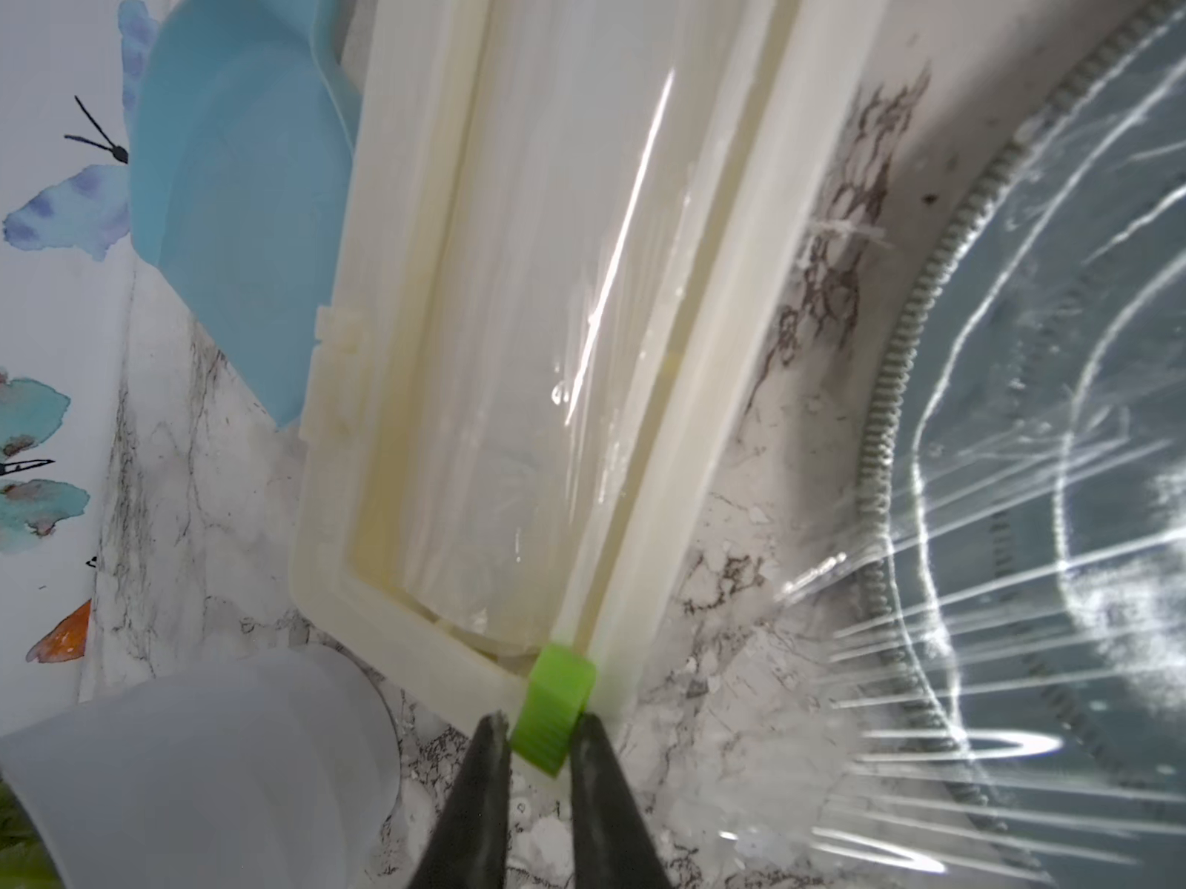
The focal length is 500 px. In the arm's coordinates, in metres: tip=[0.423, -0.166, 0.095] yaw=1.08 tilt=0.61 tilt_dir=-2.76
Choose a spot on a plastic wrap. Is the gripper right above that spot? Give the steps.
Plastic wrap: at (1006, 738)
Spot straight below the gripper: (531, 735)
Error right in the image ≈ 0.094 m
Error up in the image ≈ -0.023 m
Image right, in the arm's axes = (cos(yaw), sin(yaw)) = (cos(1.08), sin(1.08)) = (0.471, 0.882)
Image up, in the arm's axes = (-sin(yaw), cos(yaw)) = (-0.882, 0.471)
Move = error right × image right + error up × image up = 0.094 × (0.471, 0.882) + (-0.023) × (-0.882, 0.471) = (0.065, 0.072) m
Target = tip + move = (0.423, -0.166) + (0.065, 0.072) = (0.488, -0.094) m
Length of the move = √(0.065² + 0.072²) = 0.097 m
Lined up (within 0.02 m)? 0.097 ≥ 0.02, so no
